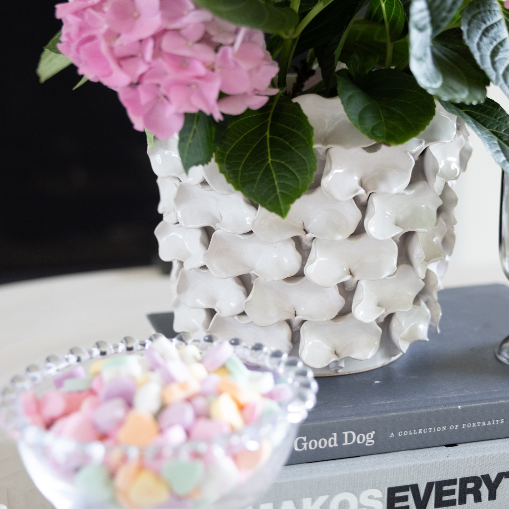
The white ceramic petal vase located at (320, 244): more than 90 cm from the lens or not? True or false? False
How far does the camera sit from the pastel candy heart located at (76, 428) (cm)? It's about 43.7 cm away.
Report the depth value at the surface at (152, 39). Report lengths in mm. About 482 mm.
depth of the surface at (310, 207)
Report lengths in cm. 56.6 cm, roughly.
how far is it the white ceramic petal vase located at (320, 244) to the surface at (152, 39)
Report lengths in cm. Just about 16.1 cm.
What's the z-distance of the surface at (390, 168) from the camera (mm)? I'd say 562 mm.
